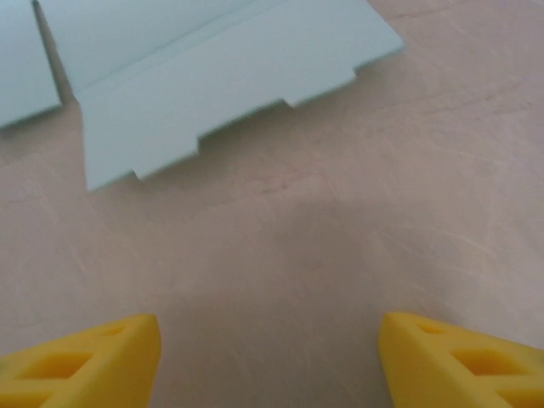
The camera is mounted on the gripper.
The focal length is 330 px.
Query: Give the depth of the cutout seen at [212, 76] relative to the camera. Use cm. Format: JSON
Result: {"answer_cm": 10.0}
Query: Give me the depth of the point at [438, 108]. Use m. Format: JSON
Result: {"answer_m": 0.098}
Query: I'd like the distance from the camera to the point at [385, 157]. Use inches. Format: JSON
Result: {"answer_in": 3.9}
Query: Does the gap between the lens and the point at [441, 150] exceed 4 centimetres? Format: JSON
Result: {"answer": true}
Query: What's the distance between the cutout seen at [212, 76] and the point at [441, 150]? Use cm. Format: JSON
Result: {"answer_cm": 7.1}
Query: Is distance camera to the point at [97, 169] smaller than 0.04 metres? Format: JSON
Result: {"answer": false}
